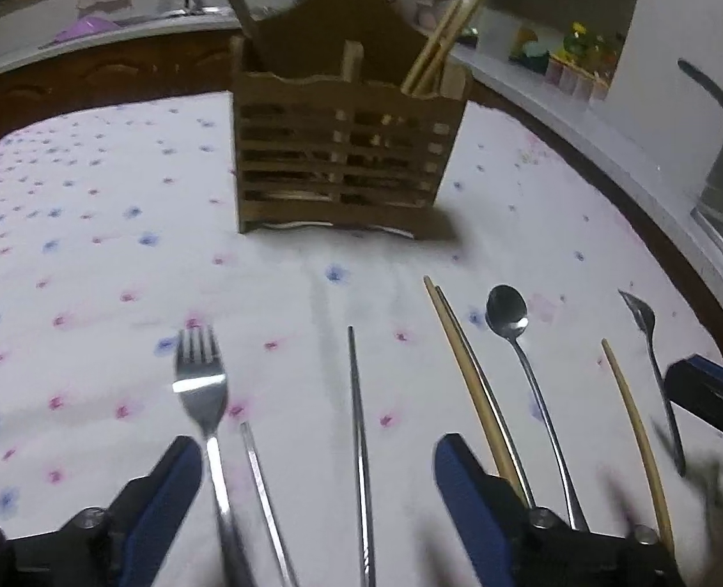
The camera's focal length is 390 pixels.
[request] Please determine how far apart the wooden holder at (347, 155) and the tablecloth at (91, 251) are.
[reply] That's roughly 19.0 centimetres.
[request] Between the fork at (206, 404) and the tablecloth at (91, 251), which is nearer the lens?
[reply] The nearer one is the fork.
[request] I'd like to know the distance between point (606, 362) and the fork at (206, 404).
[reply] About 27.5 centimetres, straight-line.
